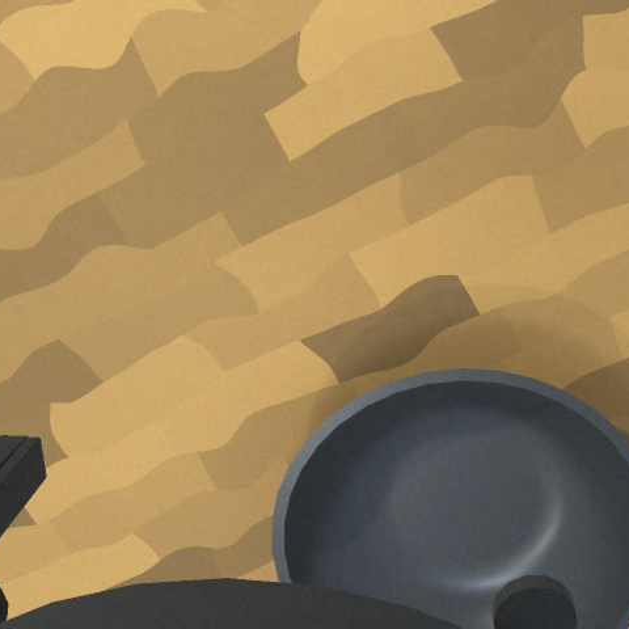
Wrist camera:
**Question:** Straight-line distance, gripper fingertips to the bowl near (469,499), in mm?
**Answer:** It's 131 mm.

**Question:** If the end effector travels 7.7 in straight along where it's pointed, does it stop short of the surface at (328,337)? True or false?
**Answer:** False

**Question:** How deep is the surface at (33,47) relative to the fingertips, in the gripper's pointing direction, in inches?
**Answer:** I'd say 4 in.

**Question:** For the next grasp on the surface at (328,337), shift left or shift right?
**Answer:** Left, judging by the image.

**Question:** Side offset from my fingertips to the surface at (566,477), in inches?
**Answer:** It comes to 2 in right.

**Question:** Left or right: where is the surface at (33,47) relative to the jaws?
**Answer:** I'm going with left.

